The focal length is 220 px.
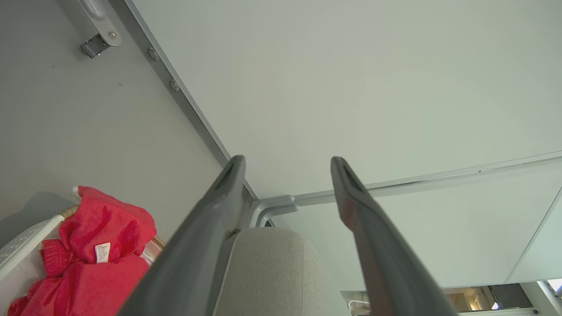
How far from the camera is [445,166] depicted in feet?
2.40

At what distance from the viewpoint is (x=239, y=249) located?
0.68 m

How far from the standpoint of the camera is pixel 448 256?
1019 millimetres

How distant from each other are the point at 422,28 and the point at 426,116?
0.25 meters

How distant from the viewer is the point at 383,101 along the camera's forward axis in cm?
62.9

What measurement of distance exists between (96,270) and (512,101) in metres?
1.02

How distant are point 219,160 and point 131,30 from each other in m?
0.52

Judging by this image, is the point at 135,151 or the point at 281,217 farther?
the point at 281,217

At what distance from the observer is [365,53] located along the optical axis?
55.7cm

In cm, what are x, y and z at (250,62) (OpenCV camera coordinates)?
(-8.9, -30.2, 61.1)

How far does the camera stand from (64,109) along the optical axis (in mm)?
428

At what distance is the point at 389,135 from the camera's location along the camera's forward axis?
69.6cm

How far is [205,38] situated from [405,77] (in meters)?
0.56

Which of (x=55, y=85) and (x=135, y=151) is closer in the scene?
(x=55, y=85)

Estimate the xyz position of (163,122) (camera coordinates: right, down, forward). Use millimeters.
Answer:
(-382, -146, 680)

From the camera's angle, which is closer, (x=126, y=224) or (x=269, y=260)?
(x=126, y=224)

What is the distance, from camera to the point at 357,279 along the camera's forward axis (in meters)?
1.28

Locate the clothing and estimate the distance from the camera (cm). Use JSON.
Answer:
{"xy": [101, 237], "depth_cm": 32.9}
